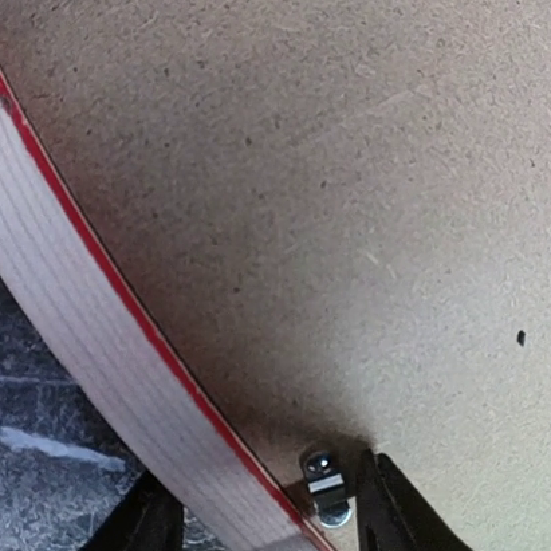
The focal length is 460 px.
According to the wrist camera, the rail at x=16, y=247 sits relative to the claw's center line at 58 millimeters up.
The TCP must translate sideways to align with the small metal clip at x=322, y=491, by 12 millimeters to the right.
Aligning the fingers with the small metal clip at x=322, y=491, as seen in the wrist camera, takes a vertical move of 4 millimeters down.
